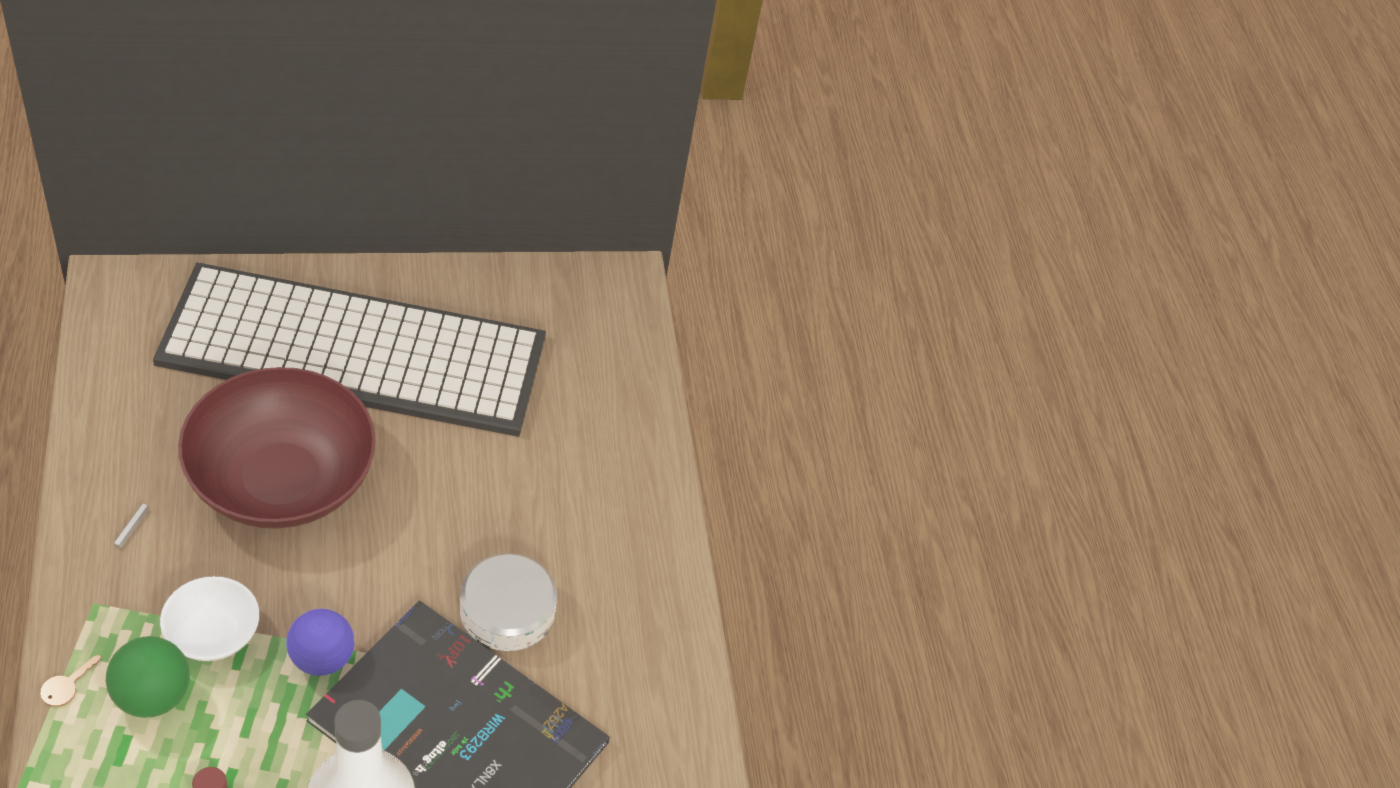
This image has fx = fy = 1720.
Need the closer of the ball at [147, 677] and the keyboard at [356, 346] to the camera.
The ball
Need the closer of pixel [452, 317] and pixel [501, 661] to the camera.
Pixel [501, 661]
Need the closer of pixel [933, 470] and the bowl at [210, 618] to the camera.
The bowl at [210, 618]
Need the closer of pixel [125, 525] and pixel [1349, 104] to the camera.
Pixel [125, 525]
